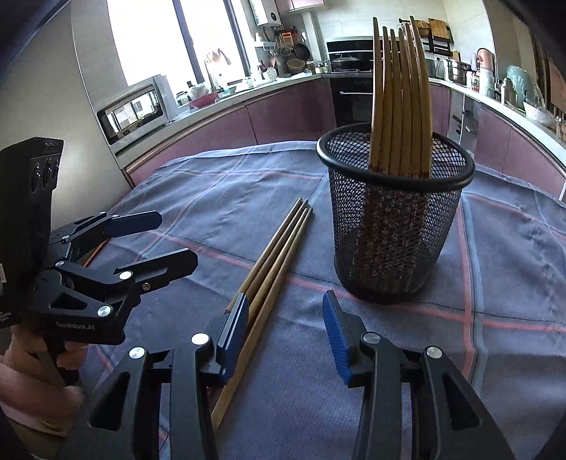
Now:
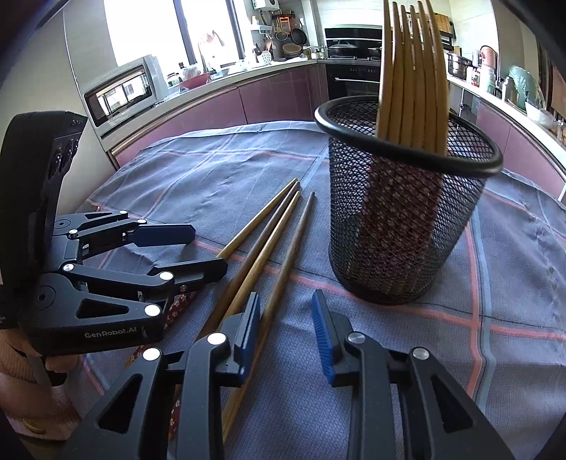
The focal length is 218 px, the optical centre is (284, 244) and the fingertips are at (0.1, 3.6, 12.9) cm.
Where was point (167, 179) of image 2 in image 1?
[185, 198]
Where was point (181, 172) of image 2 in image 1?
[198, 191]
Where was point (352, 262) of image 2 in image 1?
[353, 268]
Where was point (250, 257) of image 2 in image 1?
[265, 266]
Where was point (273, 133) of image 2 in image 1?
[282, 154]
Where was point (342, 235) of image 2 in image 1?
[344, 245]
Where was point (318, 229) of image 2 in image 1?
[325, 241]
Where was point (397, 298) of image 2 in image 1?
[393, 298]
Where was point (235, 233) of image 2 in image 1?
[252, 246]
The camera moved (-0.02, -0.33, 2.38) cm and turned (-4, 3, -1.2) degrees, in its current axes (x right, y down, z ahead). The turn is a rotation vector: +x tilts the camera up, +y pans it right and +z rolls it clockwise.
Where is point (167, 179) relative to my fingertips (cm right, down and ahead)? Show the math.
Match in image 1: (185, 198)
Lens distortion: too large to triangulate
Estimated depth ≈ 26.9 cm
Right of the camera ≈ -16.7 cm
Down from the camera ≈ -9.3 cm
Offset = (right, down, depth) - fingertips = (-16.7, -9.3, 26.9) - (0.1, 3.6, 12.9) = (-16.8, -12.9, 14.0) cm
Between the fingers? no
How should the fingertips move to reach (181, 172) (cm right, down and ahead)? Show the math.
Match in image 1: (198, 191)
Lens distortion: too large to triangulate
Estimated depth ≈ 27.4 cm
Right of the camera ≈ -14.7 cm
Down from the camera ≈ -10.3 cm
Offset = (right, down, depth) - fingertips = (-14.7, -10.3, 27.4) - (0.1, 3.6, 12.9) = (-14.8, -13.9, 14.5) cm
Between the fingers? no
